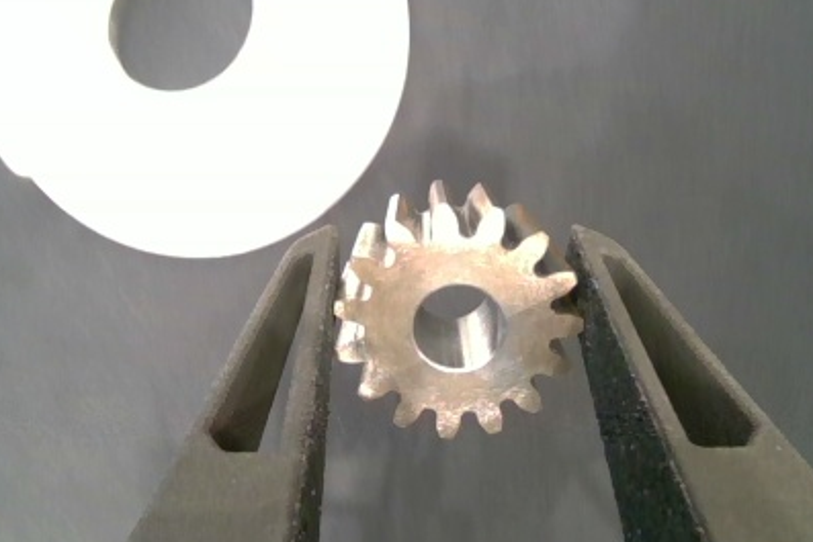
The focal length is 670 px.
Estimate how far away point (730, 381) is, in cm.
8.4
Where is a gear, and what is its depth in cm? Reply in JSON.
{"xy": [459, 363], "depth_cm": 11.5}
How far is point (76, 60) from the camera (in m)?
0.211
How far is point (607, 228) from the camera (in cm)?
21.1
